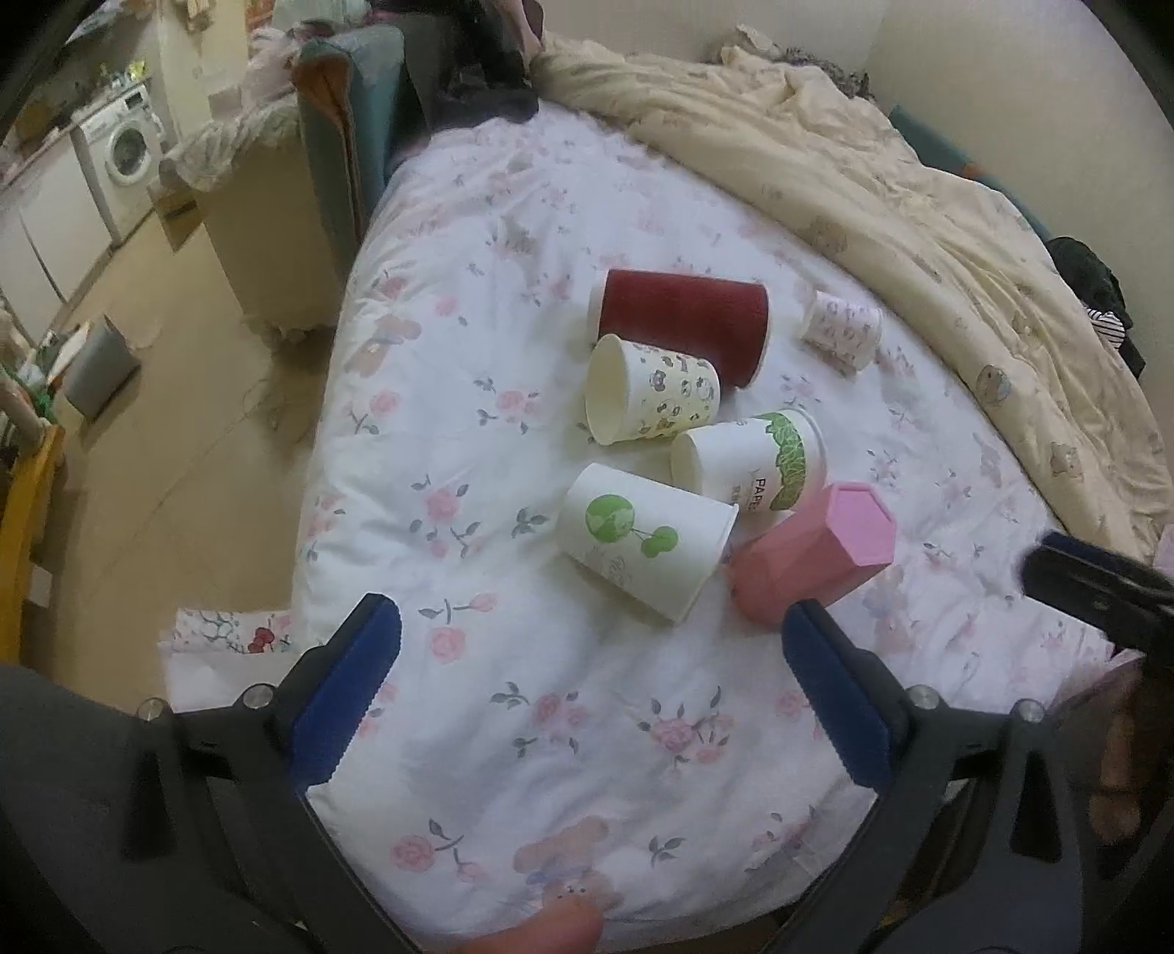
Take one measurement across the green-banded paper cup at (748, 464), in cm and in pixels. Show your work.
True size: about 5.7 cm
Edges: (741, 419), (756, 511)
Size in the image = sqrt((756 - 741)^2 + (511 - 419)^2) = 93 px
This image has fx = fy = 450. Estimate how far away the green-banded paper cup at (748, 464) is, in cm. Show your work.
Distance = focal length * true size / size in the image = 450 * 5.7 / 93 = 27.6 cm
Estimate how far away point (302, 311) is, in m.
0.778
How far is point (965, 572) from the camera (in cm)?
29.5
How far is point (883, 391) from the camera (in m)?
0.398
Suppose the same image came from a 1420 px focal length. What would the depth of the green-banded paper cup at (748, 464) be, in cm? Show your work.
Distance = focal length * true size / size in the image = 1420 * 5.7 / 93 = 87.0 cm
